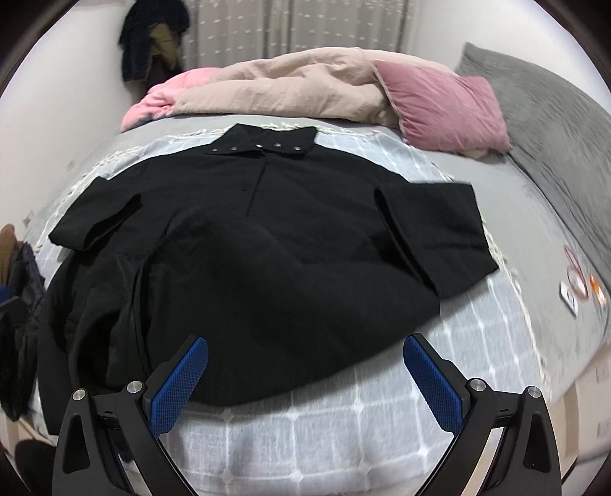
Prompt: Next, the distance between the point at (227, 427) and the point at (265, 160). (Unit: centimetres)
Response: 45.7 cm

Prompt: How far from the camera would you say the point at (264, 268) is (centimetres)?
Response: 18.6 cm

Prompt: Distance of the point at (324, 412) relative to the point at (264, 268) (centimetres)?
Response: 16.3 cm

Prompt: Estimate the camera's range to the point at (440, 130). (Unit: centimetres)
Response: 60.9 cm

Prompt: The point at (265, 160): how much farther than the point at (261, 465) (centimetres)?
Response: 27.2 cm

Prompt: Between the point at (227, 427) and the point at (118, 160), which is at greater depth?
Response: The point at (118, 160)

